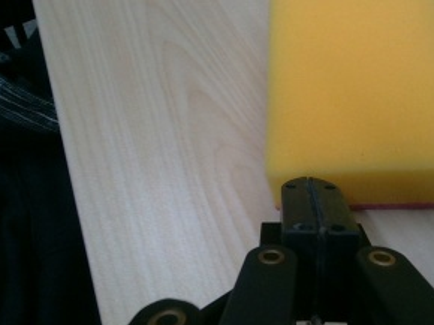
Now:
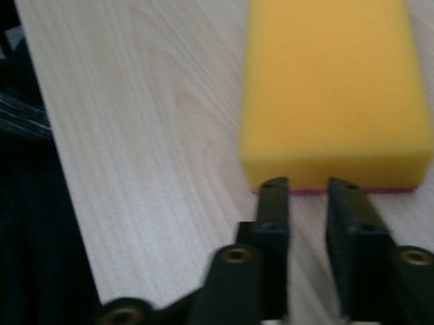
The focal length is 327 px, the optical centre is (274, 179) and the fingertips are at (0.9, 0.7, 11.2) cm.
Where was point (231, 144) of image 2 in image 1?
[245, 147]
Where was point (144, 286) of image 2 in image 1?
[145, 295]
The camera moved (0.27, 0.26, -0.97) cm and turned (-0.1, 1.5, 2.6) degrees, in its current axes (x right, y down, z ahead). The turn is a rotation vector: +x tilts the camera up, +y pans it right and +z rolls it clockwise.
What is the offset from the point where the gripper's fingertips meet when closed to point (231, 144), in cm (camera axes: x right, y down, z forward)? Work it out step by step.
In image 1: (245, 147)
Lens distortion: small
Corrected for the turn = (245, 147) rotated by (0.1, -1.5, -2.6) degrees = (235, 148)
Disparity in x = 235 - 231 = 4 px, too small to triangulate
Depth ≈ 15.6 cm
Right of the camera = (x - centre x) × depth / focal length = (231 - 274) × 15.6 / 327 = -2.1 cm
Down from the camera = (y - centre y) × depth / focal length = (144 - 179) × 15.6 / 327 = -1.7 cm
From the fingertips = (right, down, depth) - fingertips = (-2.1, -1.7, 15.6) - (0.9, 0.7, 11.2) = (-3.0, -2.4, 4.4) cm
Between the fingers? no
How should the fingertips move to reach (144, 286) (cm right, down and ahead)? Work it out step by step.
In image 1: (145, 295)
Lens distortion: small
Corrected for the turn = (145, 295) rotated by (0.1, -1.5, -2.6) degrees = (141, 302)
Disparity in y = 302 - 286 = 16 px
Pixels from centre = 302 - 179 = 123 px
Depth = (focal length × move down - pixels from centre × move ahead) / disparity = (327 × 0.26 - 123 × (-0.97)) / 16 = (85.02 - (-119.31)) / 16 = 204.33 / 16 = 12.8 cm
Right of the camera = (x - centre x) × depth / focal length = (144 - 274) × 12.8 / 327 = -5.1 cm
Down from the camera = (y - centre y) × depth / focal length = (286 - 179) × 12.8 / 327 = 4.2 cm
From the fingertips = (right, down, depth) - fingertips = (-5.1, 4.2, 12.8) - (0.9, 0.7, 11.2) = (-6.0, 3.5, 1.6) cm
Between the fingers? no
